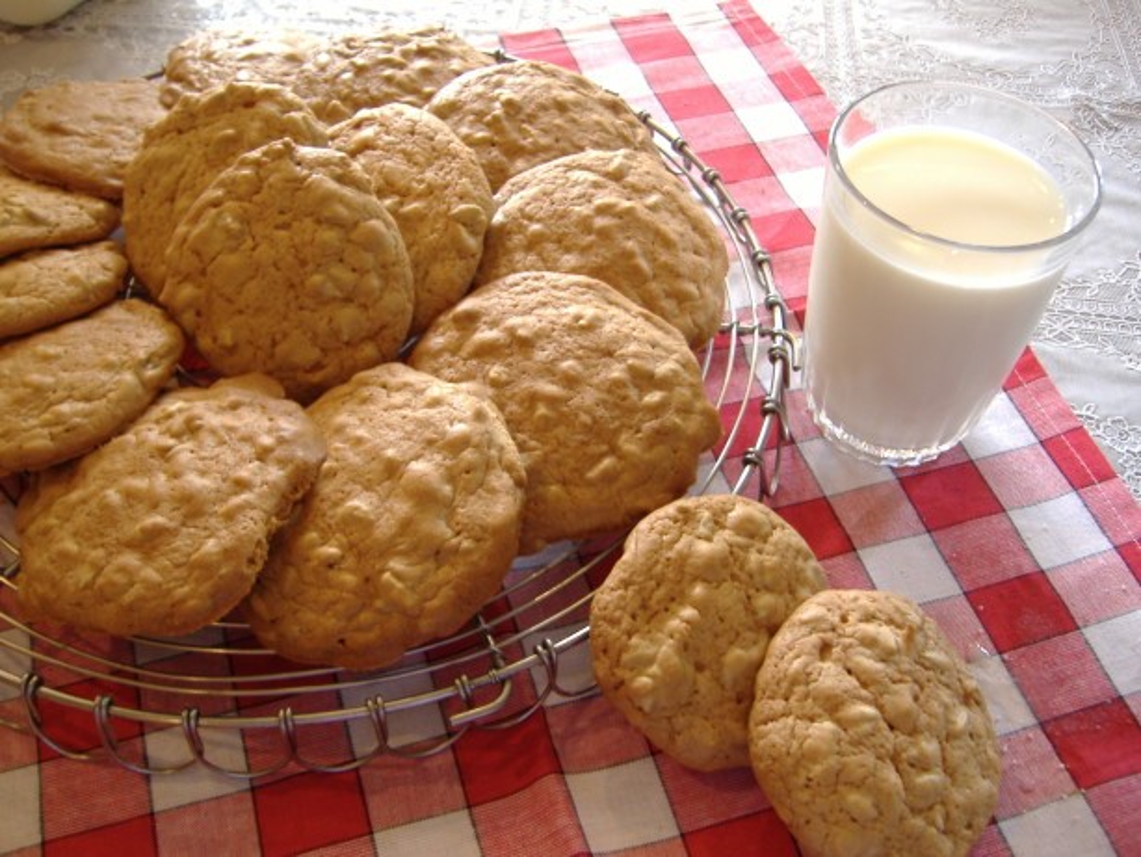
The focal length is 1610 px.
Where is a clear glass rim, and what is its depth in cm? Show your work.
Position in the image: (948, 240)
Edges: (829, 134), (1101, 203)
Span in the image = √((1101 − 829)² + (203 − 134)²) = 281 px
True span ≈ 7.3 cm
Distance from the camera = focal length × true span / span in the image = 1610 × 7.3 / 281 = 41.8 cm
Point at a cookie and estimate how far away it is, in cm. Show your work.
Position in the image: (166, 514)
Edges: (25, 606), (307, 417)
Span in the image = √((307 − 25)² + (606 − 417)²) = 339 px
True span ≈ 8.5 cm
Distance from the camera = focal length × true span / span in the image = 1610 × 8.5 / 339 = 40.4 cm
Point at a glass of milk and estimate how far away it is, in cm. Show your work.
Position in the image: (935, 261)
Edges: (865, 458), (998, 93)
Span in the image = √((998 − 865)² + (458 − 93)²) = 388 px
True span ≈ 11.0 cm
Distance from the camera = focal length × true span / span in the image = 1610 × 11.0 / 388 = 45.6 cm
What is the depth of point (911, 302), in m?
0.442
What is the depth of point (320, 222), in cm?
43.3
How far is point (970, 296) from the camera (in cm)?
43.2
